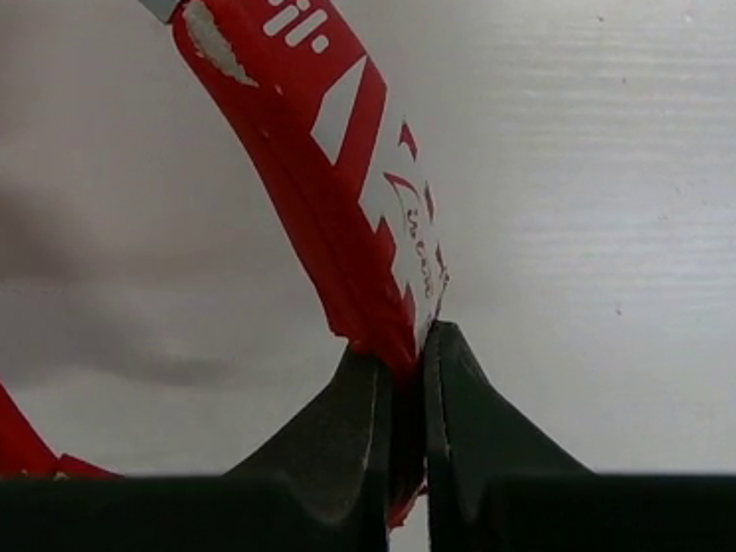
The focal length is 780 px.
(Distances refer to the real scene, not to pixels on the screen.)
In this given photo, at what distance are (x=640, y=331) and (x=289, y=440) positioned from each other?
0.189m

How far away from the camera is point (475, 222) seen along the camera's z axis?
23.9 cm

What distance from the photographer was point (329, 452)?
8.6 cm

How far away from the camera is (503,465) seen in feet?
0.263

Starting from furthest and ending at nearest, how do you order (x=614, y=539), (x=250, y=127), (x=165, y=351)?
(x=165, y=351) → (x=250, y=127) → (x=614, y=539)

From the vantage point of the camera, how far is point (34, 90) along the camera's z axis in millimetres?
231

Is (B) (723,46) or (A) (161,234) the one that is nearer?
(B) (723,46)

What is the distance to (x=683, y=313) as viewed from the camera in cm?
24.7

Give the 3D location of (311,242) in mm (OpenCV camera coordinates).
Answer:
(-8, -5, 112)

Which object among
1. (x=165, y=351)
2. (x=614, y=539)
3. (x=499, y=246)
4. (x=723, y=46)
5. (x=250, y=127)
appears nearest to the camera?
(x=614, y=539)

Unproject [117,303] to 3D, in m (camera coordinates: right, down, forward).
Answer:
(-0.082, 0.009, 0.263)

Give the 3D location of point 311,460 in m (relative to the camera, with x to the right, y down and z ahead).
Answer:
(-0.006, 0.019, 0.083)

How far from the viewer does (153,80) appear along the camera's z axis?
0.227 meters

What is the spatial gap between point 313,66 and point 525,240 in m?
0.148

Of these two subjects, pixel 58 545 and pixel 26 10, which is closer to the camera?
pixel 58 545

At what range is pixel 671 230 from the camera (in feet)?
0.768

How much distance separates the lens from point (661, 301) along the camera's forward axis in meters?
0.246

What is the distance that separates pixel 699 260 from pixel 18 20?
0.215 meters

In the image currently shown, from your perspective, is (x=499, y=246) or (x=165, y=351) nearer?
(x=499, y=246)

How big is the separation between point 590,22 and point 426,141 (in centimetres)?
5.7

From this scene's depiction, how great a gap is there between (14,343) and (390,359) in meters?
0.200

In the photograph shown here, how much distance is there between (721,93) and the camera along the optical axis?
0.702 ft

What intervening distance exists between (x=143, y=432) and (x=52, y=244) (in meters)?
0.076
